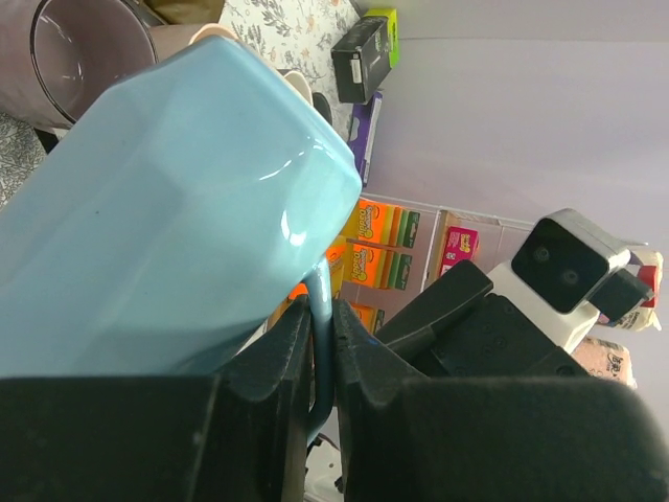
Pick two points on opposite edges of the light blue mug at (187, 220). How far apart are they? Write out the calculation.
Physical size ≈ 7.9 cm
Opposite edges: (20, 190), (326, 246)
Size in the image = √((326 - 20)² + (246 - 190)²) = 311 px
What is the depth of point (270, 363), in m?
0.084
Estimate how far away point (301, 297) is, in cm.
13.6
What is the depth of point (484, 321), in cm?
21.5
